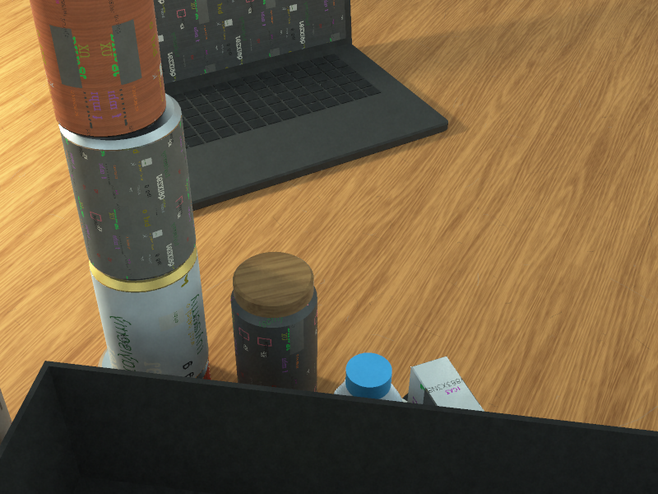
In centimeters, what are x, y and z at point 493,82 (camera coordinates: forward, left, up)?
(108.0, -20.4, 20.4)

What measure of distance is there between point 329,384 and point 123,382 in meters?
0.199

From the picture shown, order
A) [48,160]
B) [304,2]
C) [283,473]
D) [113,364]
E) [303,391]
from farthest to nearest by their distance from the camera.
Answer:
1. [304,2]
2. [48,160]
3. [113,364]
4. [283,473]
5. [303,391]

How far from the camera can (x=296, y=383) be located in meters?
0.642

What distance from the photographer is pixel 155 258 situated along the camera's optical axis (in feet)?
1.849

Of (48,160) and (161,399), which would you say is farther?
(48,160)

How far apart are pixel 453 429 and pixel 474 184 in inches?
16.76

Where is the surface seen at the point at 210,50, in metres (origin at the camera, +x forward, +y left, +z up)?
(1.038, 0.141, 0.235)

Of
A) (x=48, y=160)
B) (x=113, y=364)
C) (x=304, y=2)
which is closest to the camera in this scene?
(x=113, y=364)

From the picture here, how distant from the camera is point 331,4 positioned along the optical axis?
109.1 centimetres

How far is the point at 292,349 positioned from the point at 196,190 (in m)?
0.312

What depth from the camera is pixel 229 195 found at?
34.74 inches

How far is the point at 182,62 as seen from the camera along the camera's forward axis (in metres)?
1.027

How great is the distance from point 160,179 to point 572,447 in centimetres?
30.0

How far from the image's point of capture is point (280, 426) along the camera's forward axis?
0.557m

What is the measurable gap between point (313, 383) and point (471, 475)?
0.498ft

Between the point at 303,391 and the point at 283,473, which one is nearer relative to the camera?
the point at 303,391

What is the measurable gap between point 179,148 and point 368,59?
0.604 meters

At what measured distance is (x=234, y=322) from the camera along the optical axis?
0.622 metres

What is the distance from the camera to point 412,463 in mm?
562

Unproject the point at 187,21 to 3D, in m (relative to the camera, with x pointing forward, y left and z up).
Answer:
(1.007, 0.164, 0.261)

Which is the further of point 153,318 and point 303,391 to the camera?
point 153,318

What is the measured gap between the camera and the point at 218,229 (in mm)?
851
